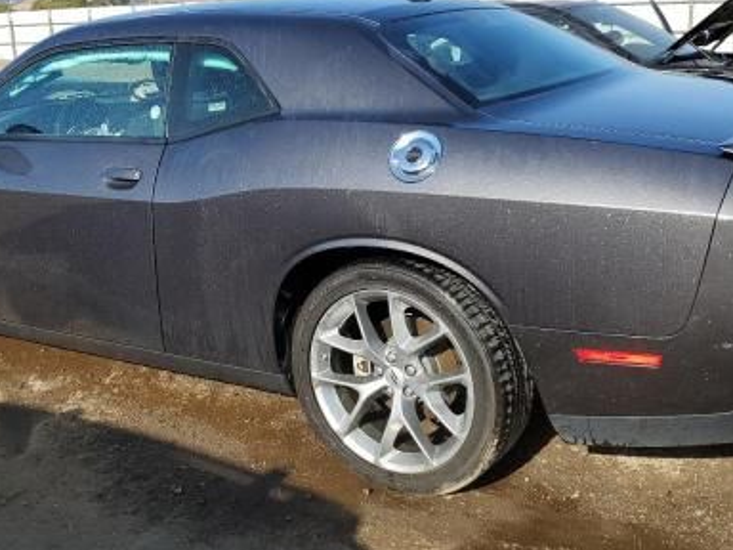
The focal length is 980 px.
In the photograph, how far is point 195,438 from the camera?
3.68m

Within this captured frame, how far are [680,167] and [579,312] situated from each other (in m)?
0.47

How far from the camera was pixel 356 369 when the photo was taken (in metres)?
3.26

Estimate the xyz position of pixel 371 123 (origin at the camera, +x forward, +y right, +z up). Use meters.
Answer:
(3.02, 0.01, 0.47)

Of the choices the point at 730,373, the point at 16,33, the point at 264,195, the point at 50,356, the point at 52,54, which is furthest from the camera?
the point at 16,33

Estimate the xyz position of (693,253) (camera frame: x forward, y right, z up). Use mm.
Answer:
(2548, 838, 57)

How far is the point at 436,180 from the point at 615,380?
0.75m

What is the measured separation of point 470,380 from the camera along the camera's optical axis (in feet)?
9.69

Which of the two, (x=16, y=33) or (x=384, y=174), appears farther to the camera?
(x=16, y=33)

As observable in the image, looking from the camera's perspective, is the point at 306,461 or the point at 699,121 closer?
the point at 699,121

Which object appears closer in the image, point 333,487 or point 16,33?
point 333,487

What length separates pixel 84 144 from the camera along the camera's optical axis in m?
3.66

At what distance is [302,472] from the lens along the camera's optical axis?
3390mm

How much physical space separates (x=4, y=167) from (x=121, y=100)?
2.01ft

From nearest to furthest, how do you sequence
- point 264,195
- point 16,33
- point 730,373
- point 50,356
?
1. point 730,373
2. point 264,195
3. point 50,356
4. point 16,33

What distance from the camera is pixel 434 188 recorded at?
2833 millimetres

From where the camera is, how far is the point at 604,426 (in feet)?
9.38

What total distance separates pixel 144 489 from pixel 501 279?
1.43 meters

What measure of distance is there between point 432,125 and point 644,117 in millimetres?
615

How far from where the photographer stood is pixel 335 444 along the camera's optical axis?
3.29 metres

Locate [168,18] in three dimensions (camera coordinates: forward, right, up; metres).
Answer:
(3.60, -0.73, 0.96)

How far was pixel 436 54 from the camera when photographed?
325 cm

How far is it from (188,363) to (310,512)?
2.57 feet
